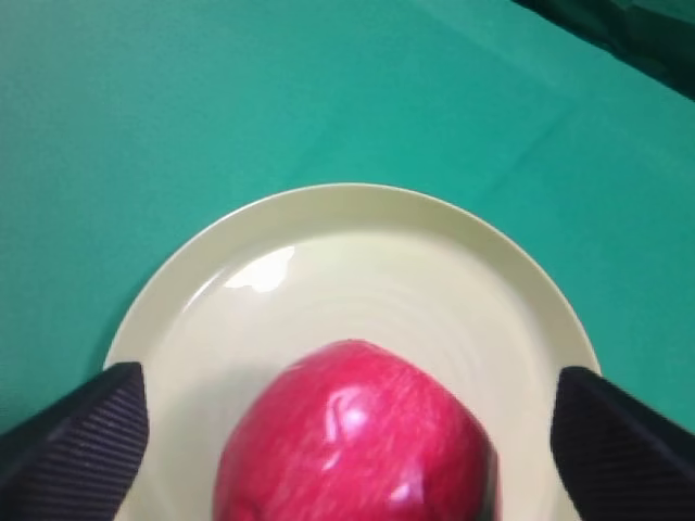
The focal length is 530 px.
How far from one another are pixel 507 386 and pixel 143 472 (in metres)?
0.142

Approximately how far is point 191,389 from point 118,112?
0.165 m

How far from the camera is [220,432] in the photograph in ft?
0.676

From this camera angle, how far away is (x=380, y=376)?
0.438 feet

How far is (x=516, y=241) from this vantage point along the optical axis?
255 mm

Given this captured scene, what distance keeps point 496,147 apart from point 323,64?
11.1 cm

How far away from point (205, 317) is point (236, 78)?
0.492 ft

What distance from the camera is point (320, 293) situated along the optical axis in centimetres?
23.6

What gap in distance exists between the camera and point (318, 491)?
0.118 m

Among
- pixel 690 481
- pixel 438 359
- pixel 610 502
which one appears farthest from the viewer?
pixel 438 359

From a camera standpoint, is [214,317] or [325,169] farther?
[325,169]

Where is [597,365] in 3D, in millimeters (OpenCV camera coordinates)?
(96, 43, 207)

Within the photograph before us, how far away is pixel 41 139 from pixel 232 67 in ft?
0.356

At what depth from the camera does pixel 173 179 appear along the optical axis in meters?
0.270

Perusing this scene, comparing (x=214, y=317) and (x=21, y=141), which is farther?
(x=21, y=141)

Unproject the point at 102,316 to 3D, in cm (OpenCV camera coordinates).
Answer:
(-10.5, 2.8, 23.3)

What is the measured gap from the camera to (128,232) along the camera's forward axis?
254 millimetres

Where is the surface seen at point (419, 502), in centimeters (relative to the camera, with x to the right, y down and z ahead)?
(1.6, 5.5, 11.8)

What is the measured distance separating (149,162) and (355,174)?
0.347 feet

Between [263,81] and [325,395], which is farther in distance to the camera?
[263,81]

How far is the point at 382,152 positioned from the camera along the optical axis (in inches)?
11.05

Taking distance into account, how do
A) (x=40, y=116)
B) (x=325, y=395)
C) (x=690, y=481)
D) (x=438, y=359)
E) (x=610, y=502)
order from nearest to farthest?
(x=690, y=481)
(x=610, y=502)
(x=325, y=395)
(x=438, y=359)
(x=40, y=116)

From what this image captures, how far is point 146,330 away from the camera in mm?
214
